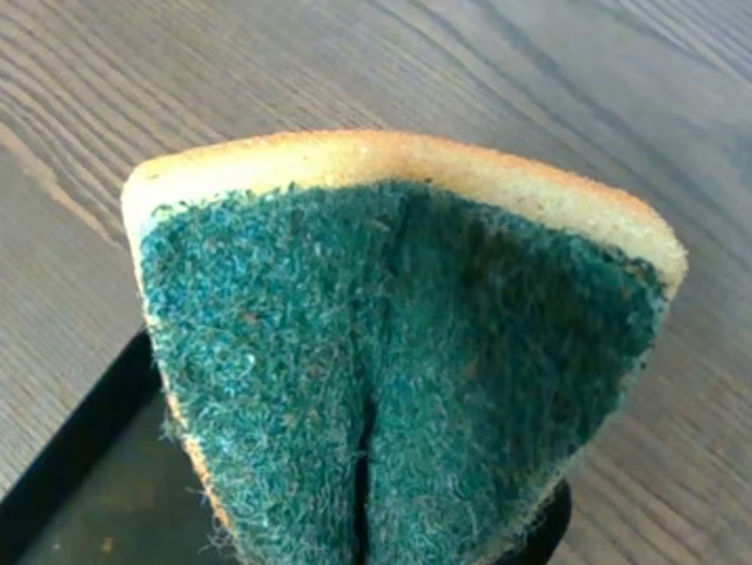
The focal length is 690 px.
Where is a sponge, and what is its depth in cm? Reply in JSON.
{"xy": [408, 290], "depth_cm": 6.3}
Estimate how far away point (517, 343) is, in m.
0.062
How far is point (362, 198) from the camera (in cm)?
6.1
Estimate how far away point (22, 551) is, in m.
0.293
